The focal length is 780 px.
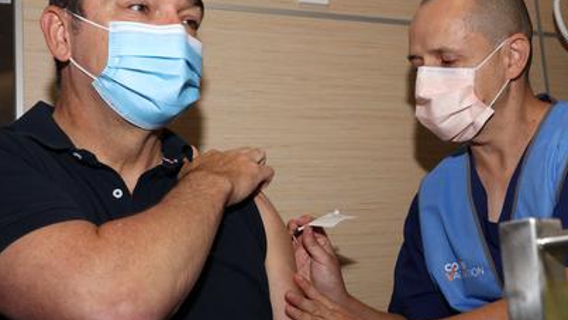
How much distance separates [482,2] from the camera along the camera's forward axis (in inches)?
71.3

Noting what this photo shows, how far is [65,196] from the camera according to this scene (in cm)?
115

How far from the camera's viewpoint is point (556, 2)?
2357 mm

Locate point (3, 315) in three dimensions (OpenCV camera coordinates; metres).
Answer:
(-0.40, 0.22, 1.11)

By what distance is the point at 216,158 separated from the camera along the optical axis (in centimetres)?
142

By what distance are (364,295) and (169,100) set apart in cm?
86

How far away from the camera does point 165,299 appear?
1045 millimetres

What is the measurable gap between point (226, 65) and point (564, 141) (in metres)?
0.84

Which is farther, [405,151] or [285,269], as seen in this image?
[405,151]

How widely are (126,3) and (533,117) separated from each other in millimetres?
943

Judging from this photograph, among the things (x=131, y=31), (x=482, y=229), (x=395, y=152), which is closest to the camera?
(x=131, y=31)

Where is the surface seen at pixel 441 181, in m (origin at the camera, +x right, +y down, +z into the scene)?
(0.38, 0.05, 1.87)

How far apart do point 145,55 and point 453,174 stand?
2.68 feet

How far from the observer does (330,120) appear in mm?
2070

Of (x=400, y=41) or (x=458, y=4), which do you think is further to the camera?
(x=400, y=41)

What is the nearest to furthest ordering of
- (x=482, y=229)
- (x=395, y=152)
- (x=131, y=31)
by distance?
(x=131, y=31) < (x=482, y=229) < (x=395, y=152)

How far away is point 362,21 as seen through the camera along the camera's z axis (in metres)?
2.16

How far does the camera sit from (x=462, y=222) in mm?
1762

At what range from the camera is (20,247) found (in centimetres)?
102

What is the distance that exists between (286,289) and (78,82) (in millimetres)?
564

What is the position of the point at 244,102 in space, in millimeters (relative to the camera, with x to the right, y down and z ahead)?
(-100, -147, 1977)

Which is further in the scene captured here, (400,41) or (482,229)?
(400,41)

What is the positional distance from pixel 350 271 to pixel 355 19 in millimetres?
693
